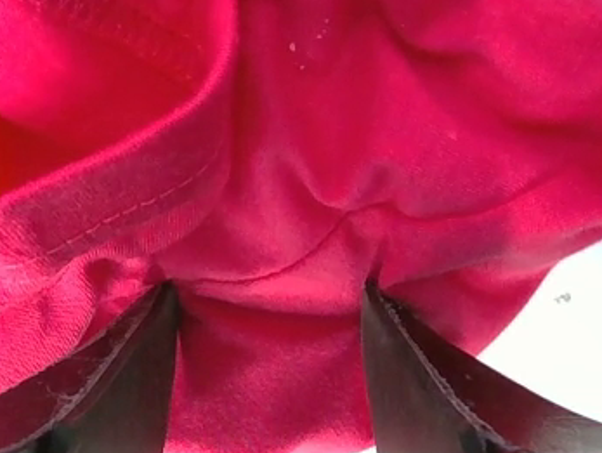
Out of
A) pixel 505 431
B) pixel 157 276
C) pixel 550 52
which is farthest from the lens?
pixel 157 276

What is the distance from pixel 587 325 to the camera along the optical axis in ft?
0.551

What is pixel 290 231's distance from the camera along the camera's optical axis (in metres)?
0.129

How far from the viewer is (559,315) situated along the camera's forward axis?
165 millimetres

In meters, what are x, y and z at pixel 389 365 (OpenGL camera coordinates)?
(0.015, -0.024, -0.117)

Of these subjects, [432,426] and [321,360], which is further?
[321,360]

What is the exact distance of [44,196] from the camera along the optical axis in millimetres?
99

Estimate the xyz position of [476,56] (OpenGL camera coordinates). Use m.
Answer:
(0.029, 0.028, -0.113)

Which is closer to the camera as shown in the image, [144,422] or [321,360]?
[144,422]

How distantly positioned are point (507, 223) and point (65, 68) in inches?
3.17

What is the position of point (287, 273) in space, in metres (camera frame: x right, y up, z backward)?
(-0.003, -0.009, -0.135)

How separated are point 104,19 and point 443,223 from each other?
69 mm

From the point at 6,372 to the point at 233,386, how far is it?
0.046 meters

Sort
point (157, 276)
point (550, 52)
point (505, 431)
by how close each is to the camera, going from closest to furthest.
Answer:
point (505, 431), point (550, 52), point (157, 276)

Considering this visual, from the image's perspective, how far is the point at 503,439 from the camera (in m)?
0.070

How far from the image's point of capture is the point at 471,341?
0.147m

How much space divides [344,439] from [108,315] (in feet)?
0.198

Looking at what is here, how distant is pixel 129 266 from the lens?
129 mm

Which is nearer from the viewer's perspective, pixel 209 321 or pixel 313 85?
pixel 313 85

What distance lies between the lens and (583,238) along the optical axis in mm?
128

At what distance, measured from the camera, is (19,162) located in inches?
4.30

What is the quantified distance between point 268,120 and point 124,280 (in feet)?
0.140

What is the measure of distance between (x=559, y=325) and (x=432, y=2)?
9.3 centimetres
